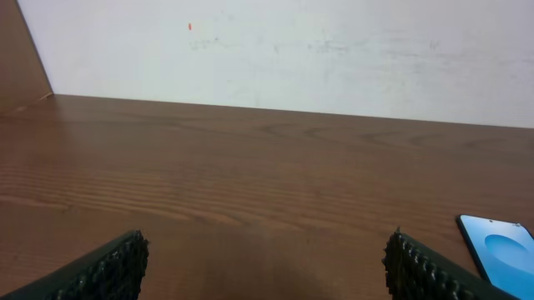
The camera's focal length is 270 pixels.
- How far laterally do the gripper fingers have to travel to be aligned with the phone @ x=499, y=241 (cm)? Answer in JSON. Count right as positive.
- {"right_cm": 26.4}
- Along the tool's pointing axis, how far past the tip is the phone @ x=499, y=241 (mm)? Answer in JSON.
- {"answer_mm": 160}
